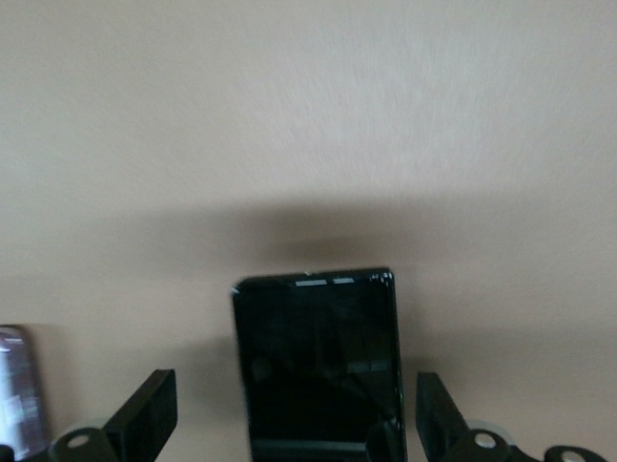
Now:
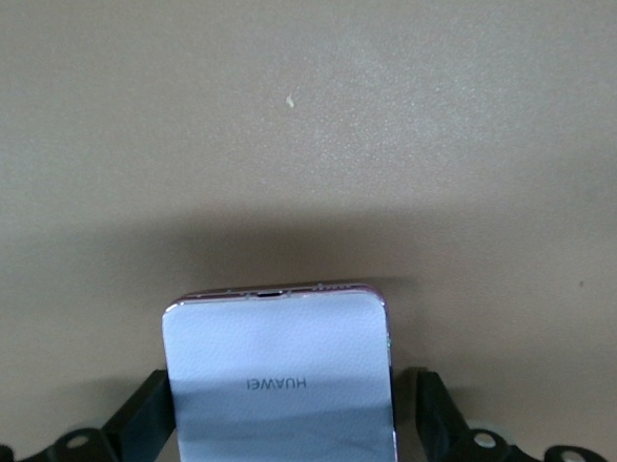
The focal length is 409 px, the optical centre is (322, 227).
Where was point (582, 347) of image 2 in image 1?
[185, 382]
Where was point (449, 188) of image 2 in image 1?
[85, 266]
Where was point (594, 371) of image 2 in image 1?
[195, 400]
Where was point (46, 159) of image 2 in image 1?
out of view
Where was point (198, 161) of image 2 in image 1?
out of view
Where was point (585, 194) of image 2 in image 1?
[178, 276]
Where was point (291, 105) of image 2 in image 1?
out of view
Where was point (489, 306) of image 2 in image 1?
[119, 349]
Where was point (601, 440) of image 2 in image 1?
[204, 448]
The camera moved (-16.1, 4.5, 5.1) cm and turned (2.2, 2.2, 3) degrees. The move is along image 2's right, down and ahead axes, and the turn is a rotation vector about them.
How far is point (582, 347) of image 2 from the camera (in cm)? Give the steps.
Match in image 1: (185, 382)
Lens distortion: small
With the camera's turn undone = (185, 382) rotated by (-2.2, -2.2, -3) degrees = (174, 410)
Parallax in x = 174 - 582 = -408 px
Pixels from centre = 174 - 322 = -148 px
Depth = (focal length × move right - pixels from centre × move ahead) / parallax = (409 × (-16.1) - (-148) × 5.1) / (-408) = (-6584.9 - (-754.8)) / (-408) = -5830.1 / (-408) = 14.3 cm
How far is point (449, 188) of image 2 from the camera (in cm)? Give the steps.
Match in image 1: (85, 266)
Lens distortion: small
With the camera's turn undone = (85, 266) rotated by (-2.2, -2.2, -3) degrees = (65, 296)
Parallax in x = 65 - 449 = -384 px
Pixels from centre = 65 - 322 = -257 px
Depth = (focal length × move right - pixels from centre × move ahead) / parallax = (409 × (-16.1) - (-257) × 5.1) / (-384) = (-6584.9 - (-1310.7)) / (-384) = -5274.2 / (-384) = 13.7 cm
